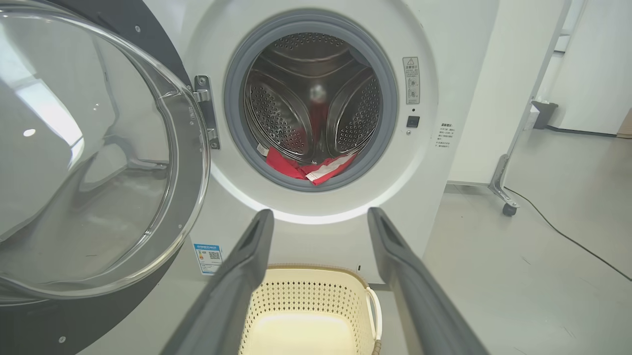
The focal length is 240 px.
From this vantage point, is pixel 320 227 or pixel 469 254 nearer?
pixel 320 227

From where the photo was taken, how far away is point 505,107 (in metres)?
0.95

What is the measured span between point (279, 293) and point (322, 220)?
17.8 cm

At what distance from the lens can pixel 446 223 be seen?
1.05 meters

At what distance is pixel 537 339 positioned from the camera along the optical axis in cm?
62.4

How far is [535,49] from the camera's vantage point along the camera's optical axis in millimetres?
832

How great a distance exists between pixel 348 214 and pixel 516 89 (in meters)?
0.91

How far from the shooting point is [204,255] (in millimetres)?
562

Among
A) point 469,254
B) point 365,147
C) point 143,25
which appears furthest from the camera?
point 469,254

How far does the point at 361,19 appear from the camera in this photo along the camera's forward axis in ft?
1.17

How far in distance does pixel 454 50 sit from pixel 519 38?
74.2cm

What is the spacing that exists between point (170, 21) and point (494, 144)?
3.923ft

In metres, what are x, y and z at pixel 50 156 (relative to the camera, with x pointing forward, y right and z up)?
(0.227, -0.261, 0.015)

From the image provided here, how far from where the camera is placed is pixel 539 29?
79.9 centimetres

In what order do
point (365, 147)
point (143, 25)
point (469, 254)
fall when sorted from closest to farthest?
point (143, 25), point (365, 147), point (469, 254)

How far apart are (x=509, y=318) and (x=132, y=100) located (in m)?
1.01

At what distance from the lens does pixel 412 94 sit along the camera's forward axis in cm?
39.9

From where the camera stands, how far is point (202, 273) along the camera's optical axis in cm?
59.1

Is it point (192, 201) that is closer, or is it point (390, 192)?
point (192, 201)

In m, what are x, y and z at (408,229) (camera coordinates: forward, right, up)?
(0.516, 0.198, -0.123)

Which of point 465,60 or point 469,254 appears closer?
point 465,60

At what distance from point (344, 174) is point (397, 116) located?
0.14 m

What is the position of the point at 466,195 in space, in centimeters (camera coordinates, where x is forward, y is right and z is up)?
(119.5, 74.7, -12.0)
